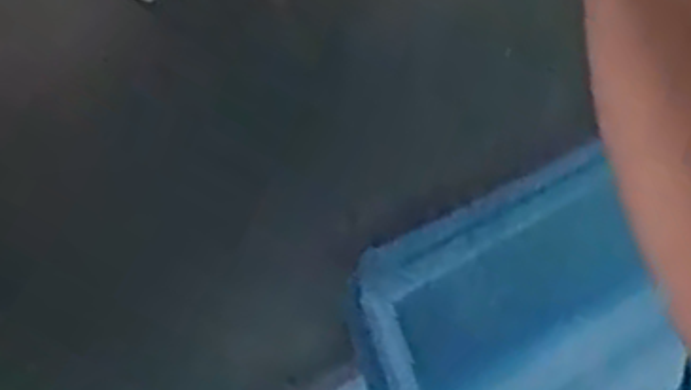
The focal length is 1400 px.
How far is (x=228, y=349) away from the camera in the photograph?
1.04 metres

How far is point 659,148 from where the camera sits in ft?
1.38

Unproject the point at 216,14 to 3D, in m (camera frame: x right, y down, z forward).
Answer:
(-0.068, -0.097, 0.769)

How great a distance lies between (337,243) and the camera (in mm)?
1094

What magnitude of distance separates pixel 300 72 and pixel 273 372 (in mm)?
315

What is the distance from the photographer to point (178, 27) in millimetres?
761

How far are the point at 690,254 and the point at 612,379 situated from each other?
22.91 inches

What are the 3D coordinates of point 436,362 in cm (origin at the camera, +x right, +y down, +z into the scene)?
(6.4, 11.9, 99.5)

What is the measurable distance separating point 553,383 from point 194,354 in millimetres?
255

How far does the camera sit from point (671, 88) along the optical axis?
41.5cm

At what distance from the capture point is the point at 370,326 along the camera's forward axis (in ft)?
3.17

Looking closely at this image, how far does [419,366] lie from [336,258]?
0.15 metres

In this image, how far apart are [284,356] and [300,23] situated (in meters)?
0.35

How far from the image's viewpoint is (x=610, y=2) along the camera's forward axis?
42.0 cm

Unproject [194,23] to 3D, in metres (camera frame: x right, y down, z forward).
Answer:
(-0.079, -0.091, 0.764)

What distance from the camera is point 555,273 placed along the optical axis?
3.458ft

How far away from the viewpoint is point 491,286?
1027 mm

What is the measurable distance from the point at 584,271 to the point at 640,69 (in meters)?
0.65
